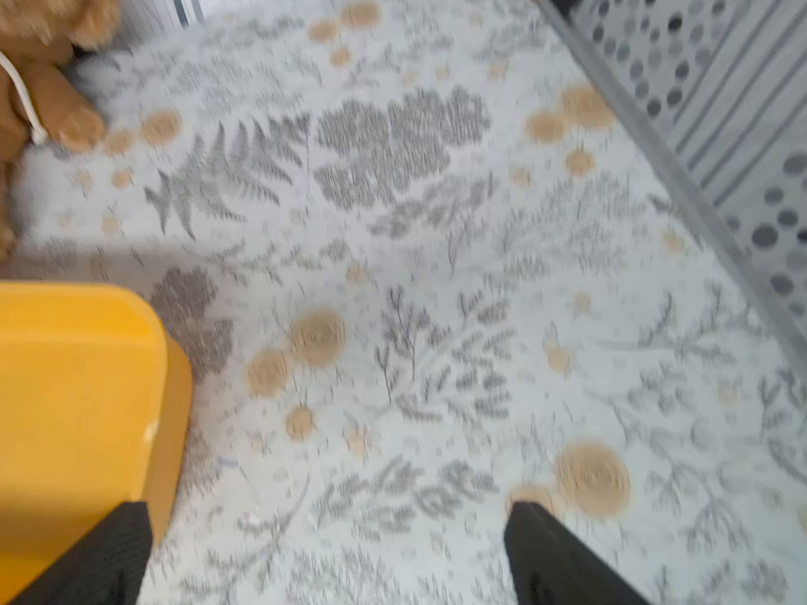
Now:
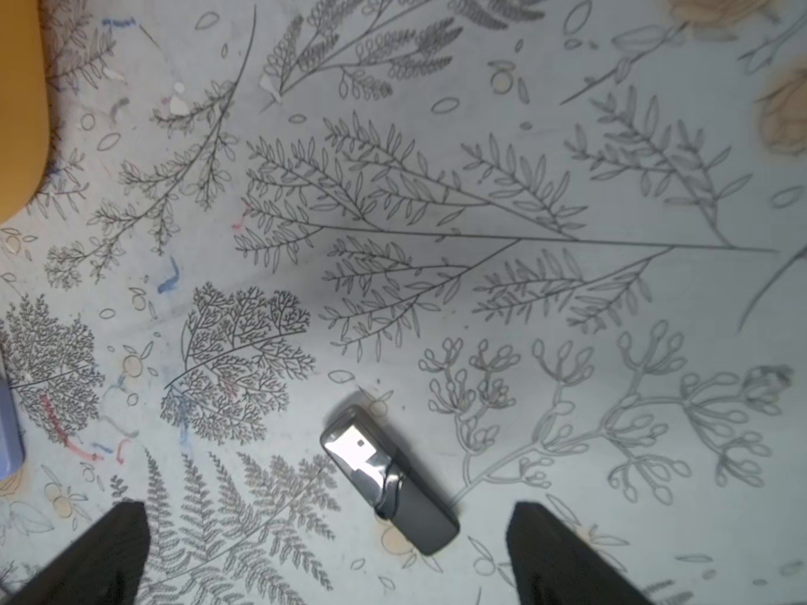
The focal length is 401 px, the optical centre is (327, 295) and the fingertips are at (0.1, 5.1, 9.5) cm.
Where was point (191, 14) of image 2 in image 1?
[272, 470]
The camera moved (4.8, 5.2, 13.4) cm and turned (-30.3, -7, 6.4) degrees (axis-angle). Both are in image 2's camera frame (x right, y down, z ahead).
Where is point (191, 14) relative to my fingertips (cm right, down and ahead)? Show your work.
In image 1: (272, 470)
Lens distortion: small, but non-square pixels can throw off triangulation
Depth ≈ 13.8 cm
Right of the camera ≈ -4.7 cm
Down from the camera ≈ -9.0 cm
From the fingertips = (right, down, depth) - fingertips = (-4.7, -9.0, 13.8) - (0.1, 5.1, 9.5) = (-4.8, -14.1, 4.3) cm
If I closed now, would that point be between the fingertips? no
